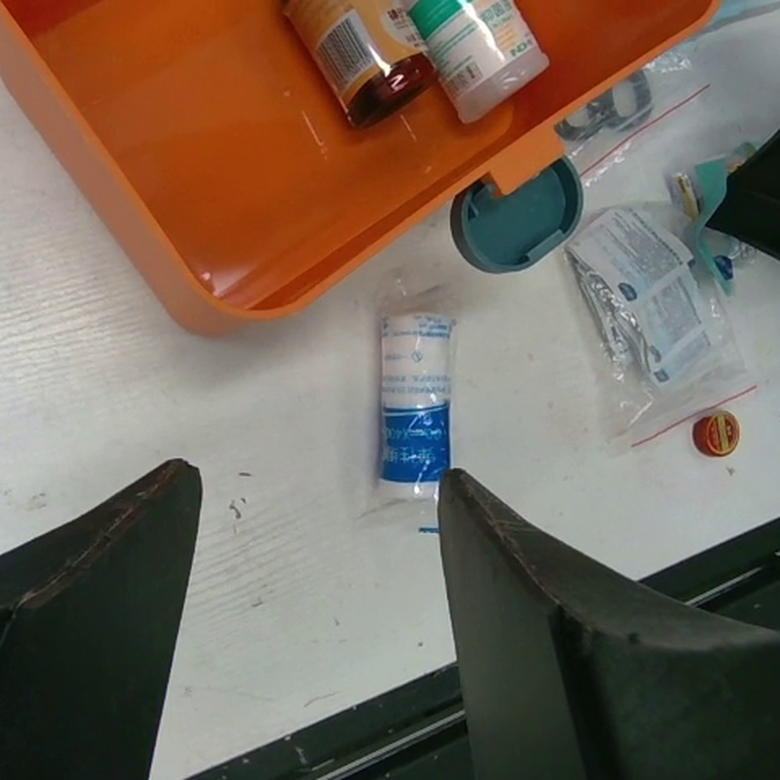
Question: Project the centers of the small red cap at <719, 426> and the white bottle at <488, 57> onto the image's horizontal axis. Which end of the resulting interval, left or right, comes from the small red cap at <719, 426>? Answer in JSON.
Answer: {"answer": "right"}

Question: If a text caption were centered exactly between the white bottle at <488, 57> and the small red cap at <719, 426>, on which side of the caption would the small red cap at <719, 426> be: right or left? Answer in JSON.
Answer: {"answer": "right"}

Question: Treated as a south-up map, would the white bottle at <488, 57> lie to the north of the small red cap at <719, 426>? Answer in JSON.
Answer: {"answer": "no"}

